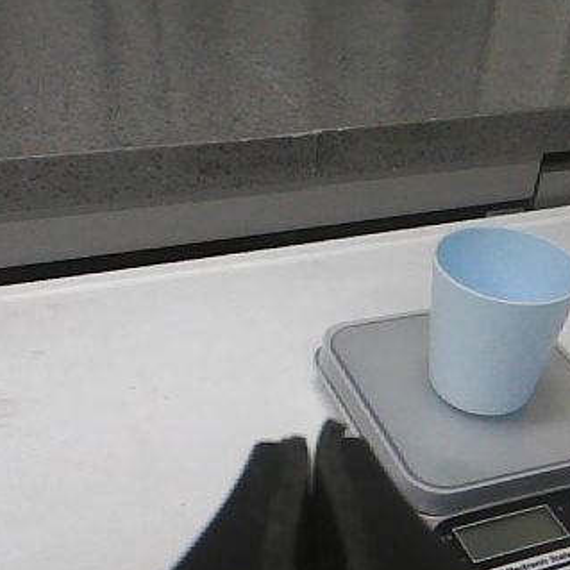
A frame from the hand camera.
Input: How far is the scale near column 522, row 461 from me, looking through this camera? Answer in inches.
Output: 17.7in.
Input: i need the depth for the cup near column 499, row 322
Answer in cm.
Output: Roughly 42.7cm.
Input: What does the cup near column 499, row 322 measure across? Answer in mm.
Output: 67mm wide.
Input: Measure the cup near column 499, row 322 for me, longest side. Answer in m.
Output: Roughly 0.101m.
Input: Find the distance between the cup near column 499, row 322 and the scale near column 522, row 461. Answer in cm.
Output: Best guess: 7.7cm.
